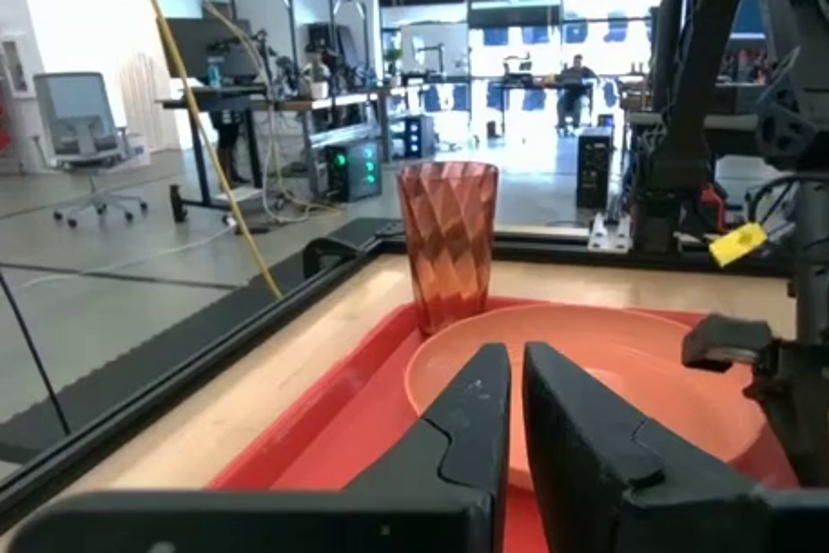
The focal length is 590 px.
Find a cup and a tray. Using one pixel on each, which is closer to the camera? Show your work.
Cup: at (448, 191), depth: about 48.3 cm
Tray: at (347, 419), depth: about 42.5 cm
Compare the depths: 42.5 < 48.3
Answer: tray
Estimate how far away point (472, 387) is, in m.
0.085
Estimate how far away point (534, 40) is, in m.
4.668
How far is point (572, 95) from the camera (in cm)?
451.9
